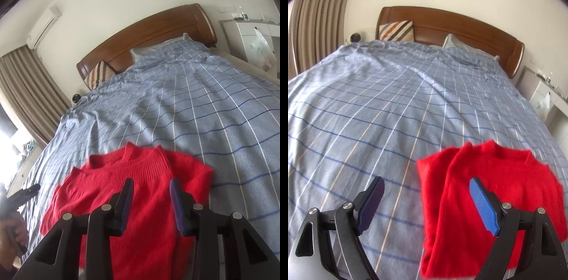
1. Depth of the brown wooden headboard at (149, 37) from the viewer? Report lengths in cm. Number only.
112.0
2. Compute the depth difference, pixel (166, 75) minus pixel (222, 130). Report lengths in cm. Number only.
43.9
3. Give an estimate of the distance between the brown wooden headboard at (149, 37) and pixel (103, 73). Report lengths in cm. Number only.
71.0
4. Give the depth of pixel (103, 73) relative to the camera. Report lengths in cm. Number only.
147.4
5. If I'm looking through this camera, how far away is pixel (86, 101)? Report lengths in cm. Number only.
114.7
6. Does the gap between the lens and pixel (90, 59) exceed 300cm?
No.
